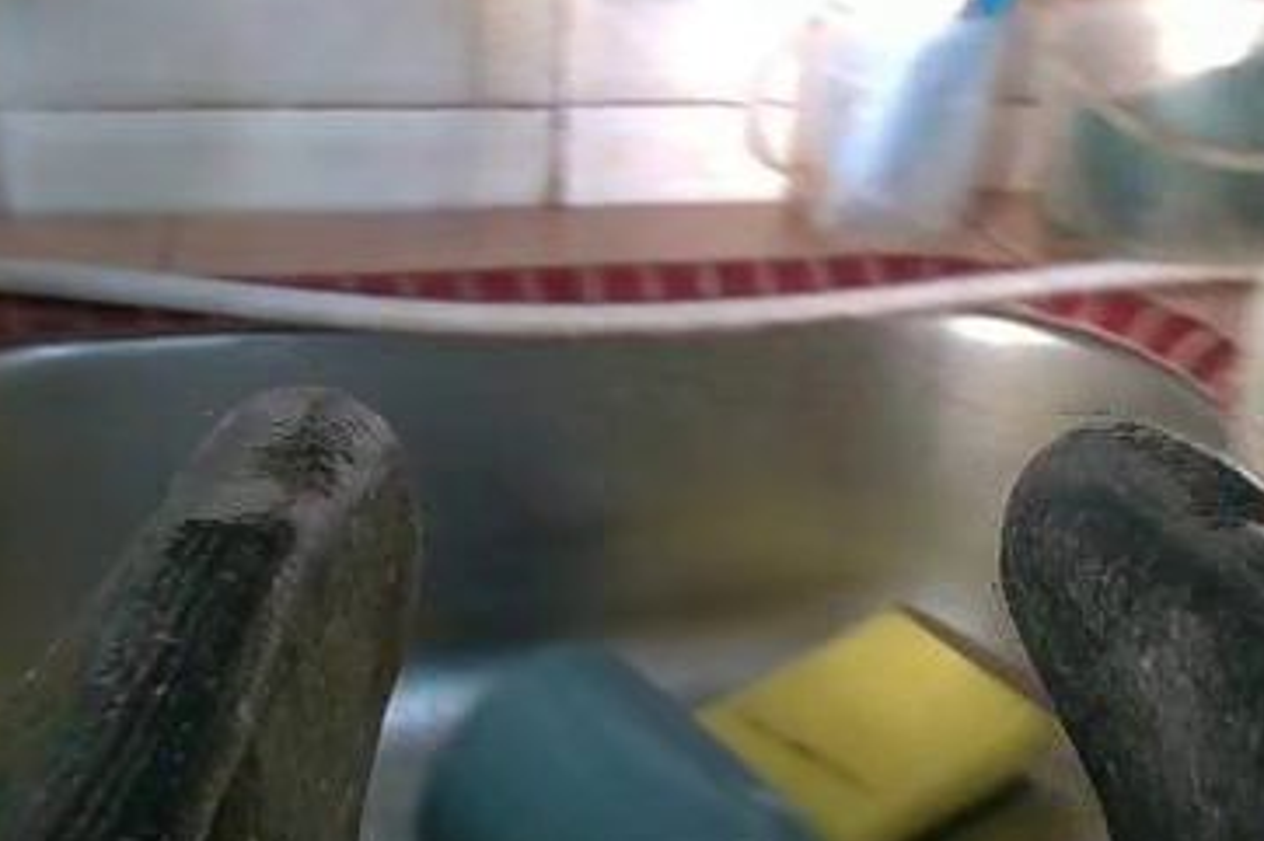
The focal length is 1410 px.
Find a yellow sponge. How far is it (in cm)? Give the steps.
Location: (878, 734)
Opposite edges: (826, 643), (941, 823)
Size in the image = sqrt((941 - 826)^2 + (823 - 643)^2) = 214 px
Actual size: about 7.1 cm
Depth = focal length * actual size / size in the image = 1410 * 7.1 / 214 = 46.8 cm
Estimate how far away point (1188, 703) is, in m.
0.078
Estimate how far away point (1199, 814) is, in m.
0.077
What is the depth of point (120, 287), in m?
0.402
